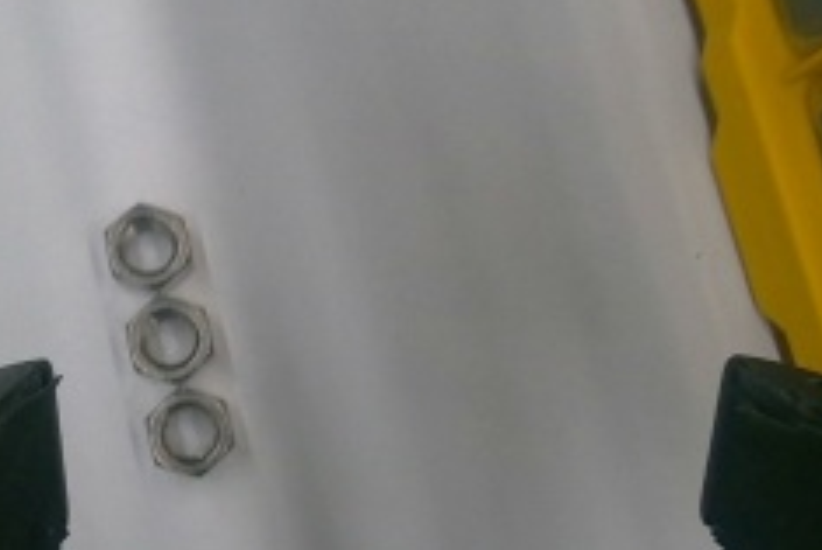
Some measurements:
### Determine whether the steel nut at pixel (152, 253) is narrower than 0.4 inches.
No.

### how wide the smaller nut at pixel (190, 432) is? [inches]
0.9

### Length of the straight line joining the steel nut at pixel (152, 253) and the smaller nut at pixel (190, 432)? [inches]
1.9

